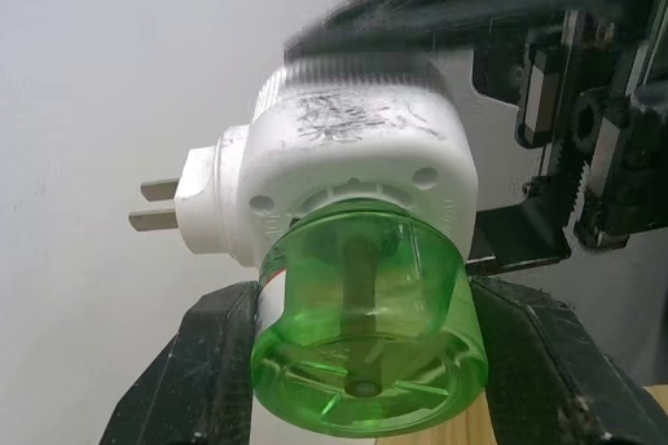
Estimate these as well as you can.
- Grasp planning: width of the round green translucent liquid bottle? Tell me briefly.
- roughly 0.035 meters
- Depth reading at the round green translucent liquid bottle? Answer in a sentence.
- Its depth is about 0.079 meters.
